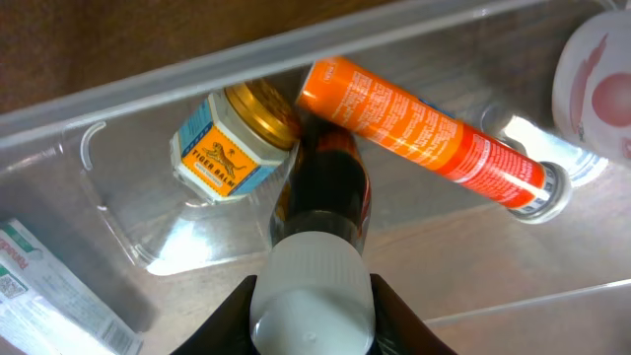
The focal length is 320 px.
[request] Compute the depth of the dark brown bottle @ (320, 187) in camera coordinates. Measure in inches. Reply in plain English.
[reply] The dark brown bottle @ (320, 187) has a depth from the camera of 4.1 in.
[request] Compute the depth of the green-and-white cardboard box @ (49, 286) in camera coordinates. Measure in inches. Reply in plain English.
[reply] The green-and-white cardboard box @ (49, 286) has a depth from the camera of 7.6 in.
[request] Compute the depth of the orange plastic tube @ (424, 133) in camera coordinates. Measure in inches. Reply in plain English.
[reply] The orange plastic tube @ (424, 133) has a depth from the camera of 5.5 in.
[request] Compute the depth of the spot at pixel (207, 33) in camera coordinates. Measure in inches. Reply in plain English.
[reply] The spot at pixel (207, 33) has a depth from the camera of 5.9 in.
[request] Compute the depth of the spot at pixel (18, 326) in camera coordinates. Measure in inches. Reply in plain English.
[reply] The spot at pixel (18, 326) has a depth from the camera of 7.5 in.
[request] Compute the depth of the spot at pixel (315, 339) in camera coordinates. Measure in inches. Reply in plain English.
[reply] The spot at pixel (315, 339) has a depth from the camera of 2.6 in.
